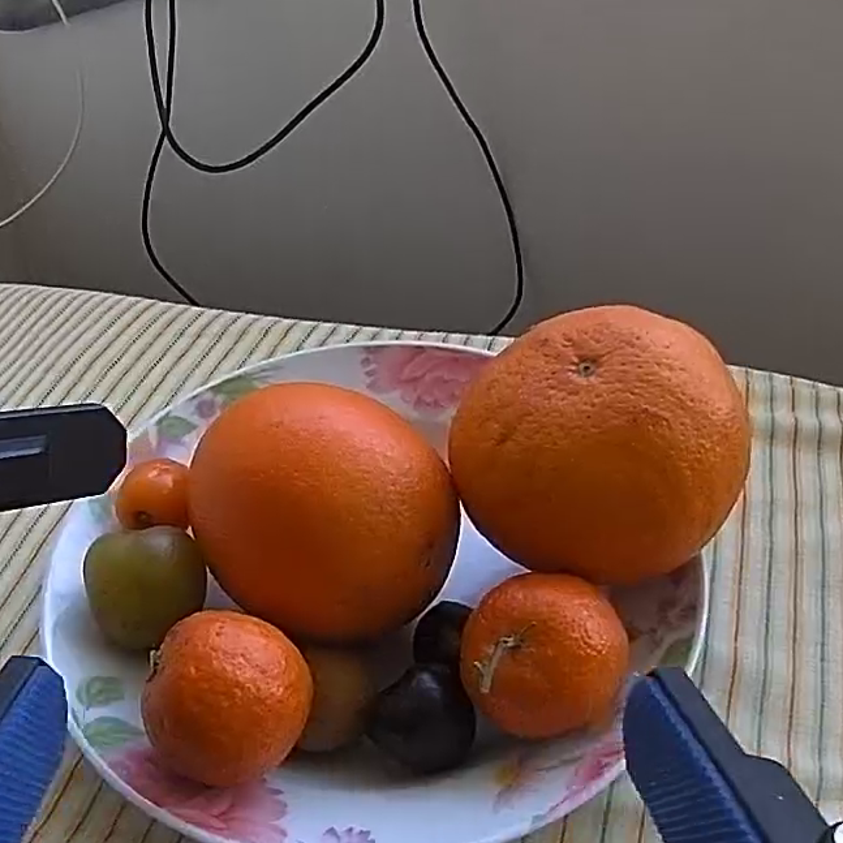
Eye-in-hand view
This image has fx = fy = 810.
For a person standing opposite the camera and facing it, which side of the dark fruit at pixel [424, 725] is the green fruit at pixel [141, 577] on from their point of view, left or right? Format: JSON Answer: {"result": "right"}
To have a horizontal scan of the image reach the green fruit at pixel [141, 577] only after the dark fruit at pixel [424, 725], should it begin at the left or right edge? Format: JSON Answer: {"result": "right"}
